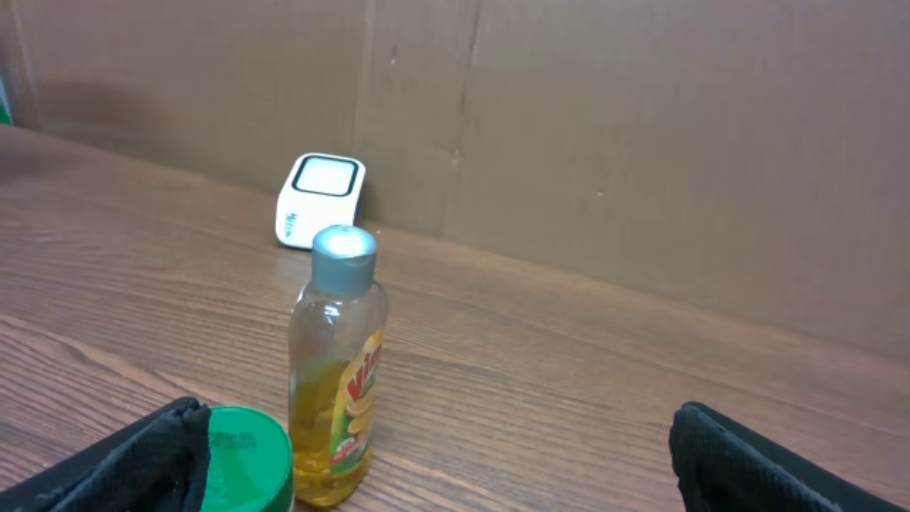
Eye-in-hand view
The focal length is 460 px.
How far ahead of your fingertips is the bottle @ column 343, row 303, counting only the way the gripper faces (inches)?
About 4.8 in.
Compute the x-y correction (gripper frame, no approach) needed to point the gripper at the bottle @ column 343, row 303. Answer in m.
Shift 0.053 m left and 0.044 m down.
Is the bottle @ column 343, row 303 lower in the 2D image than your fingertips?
No.
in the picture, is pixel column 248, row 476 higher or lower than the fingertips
In the picture, pixel column 248, row 476 appears lower than the fingertips.
